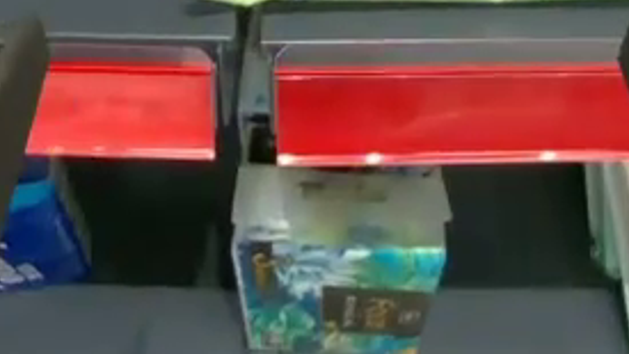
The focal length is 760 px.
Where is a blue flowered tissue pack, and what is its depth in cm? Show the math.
Position in the image: (337, 229)
Endpoints: (233, 261), (444, 264)
Size in pixels = √((444 − 233)² + (264 − 261)²) = 211 px
Actual size ≈ 13.4 cm
Distance from the camera = focal length × actual size ÷ size in pixels = 760 × 13.4 ÷ 211 = 48.3 cm
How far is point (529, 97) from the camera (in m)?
0.29
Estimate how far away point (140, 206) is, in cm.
71.2
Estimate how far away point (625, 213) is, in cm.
61.1
